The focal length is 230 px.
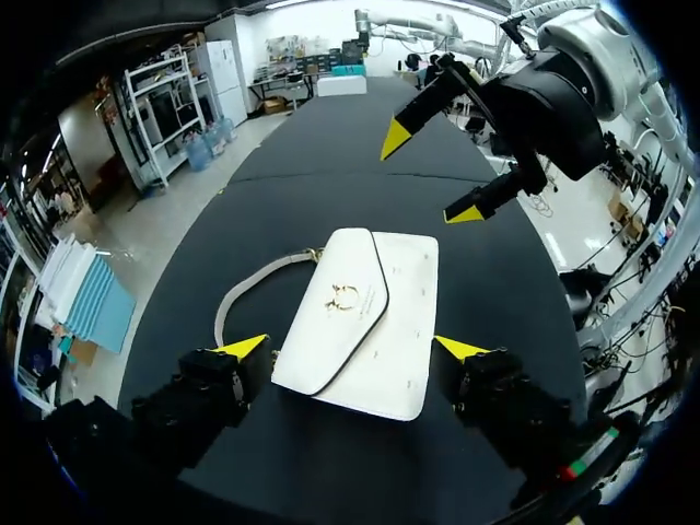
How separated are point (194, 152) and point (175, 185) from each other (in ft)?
1.670

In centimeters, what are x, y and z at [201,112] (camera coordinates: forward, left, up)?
(283.9, 261.7, 262.5)

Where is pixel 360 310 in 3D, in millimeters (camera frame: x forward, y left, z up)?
(209, -10, -45)

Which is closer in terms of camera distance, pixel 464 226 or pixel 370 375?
pixel 370 375

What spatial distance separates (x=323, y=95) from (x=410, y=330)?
150.3 centimetres

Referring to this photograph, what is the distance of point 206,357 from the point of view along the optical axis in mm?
67

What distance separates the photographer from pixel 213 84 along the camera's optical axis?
2778mm

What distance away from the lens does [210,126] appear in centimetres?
261.9

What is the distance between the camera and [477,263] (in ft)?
1.005

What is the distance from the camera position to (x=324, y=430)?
0.609ft

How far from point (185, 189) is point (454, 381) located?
309.1 cm

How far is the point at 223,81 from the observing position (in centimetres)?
300.0

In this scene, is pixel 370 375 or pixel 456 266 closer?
pixel 370 375

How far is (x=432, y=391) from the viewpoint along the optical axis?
205 millimetres

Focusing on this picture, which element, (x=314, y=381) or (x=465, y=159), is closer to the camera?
(x=314, y=381)

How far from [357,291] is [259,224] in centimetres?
25.2

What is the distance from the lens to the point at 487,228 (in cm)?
35.2
